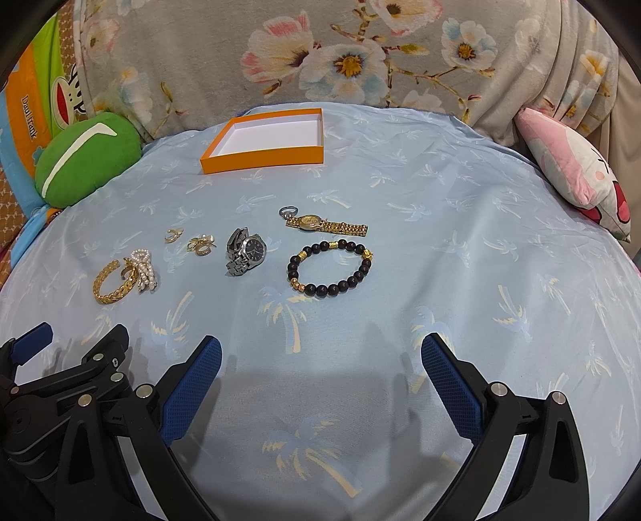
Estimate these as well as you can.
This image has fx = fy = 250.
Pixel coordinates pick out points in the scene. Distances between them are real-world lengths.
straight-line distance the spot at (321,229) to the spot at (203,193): 19.9 cm
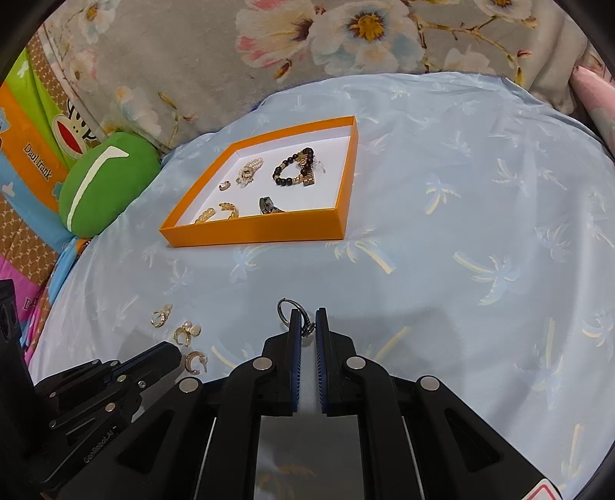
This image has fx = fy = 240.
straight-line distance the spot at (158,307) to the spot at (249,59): 48.8 cm
